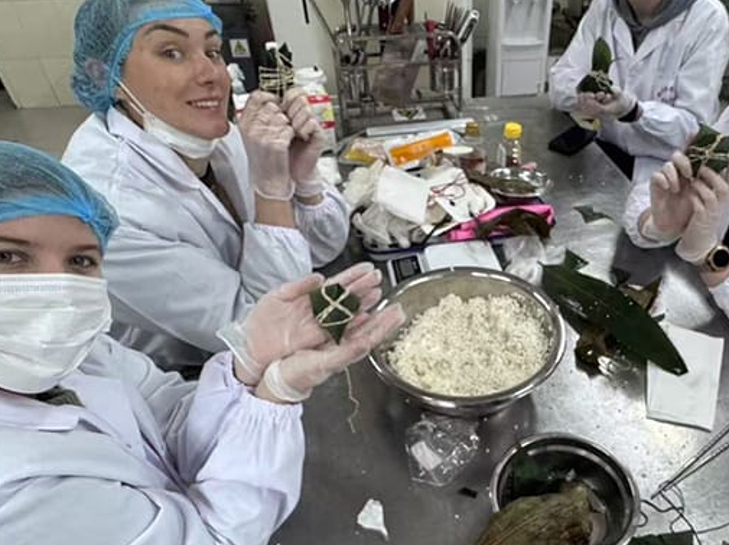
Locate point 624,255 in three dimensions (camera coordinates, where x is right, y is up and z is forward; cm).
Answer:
(76, 5, 167)

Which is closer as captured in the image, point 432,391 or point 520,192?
point 432,391

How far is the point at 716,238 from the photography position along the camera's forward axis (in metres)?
1.49

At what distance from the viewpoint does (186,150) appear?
176 centimetres

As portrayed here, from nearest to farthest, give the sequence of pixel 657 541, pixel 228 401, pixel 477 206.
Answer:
pixel 657 541 → pixel 228 401 → pixel 477 206

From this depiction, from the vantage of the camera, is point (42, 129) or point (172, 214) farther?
point (42, 129)

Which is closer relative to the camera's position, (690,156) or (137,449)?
(137,449)

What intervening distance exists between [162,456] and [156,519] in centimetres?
29

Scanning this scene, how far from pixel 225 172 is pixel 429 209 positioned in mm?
622

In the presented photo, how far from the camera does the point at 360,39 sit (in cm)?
232

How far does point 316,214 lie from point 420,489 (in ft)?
3.19

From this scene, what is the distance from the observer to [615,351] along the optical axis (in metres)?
1.34

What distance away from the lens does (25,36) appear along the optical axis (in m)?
4.99

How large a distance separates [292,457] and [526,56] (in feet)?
12.9

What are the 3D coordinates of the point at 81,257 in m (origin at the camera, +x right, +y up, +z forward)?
(-0.43, 0.02, 1.13)

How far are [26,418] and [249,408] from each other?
31 centimetres

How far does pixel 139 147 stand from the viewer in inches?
67.0

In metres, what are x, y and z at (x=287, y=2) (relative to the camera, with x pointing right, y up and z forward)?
(-0.42, 1.74, 4.41)

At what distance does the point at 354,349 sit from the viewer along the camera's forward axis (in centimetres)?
117

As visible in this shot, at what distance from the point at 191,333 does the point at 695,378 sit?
1.21 m

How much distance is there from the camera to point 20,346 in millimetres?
1059

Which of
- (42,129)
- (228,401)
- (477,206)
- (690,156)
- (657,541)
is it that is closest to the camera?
(657,541)

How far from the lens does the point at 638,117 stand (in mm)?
2348
